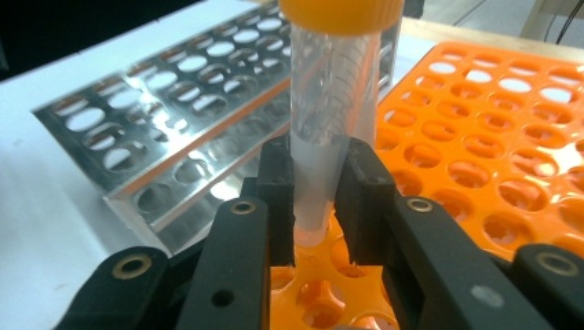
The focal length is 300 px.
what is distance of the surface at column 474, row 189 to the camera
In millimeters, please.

About 134 mm.

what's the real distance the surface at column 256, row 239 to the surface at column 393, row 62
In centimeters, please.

They're about 24.7 cm apart.

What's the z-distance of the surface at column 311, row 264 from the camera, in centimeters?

It's roughly 11.7 cm from the lens.

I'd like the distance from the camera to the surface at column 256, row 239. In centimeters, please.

6.2 cm.

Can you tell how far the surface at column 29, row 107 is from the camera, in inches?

The surface at column 29, row 107 sits about 12.4 in away.

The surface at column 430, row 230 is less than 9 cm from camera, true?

Yes.

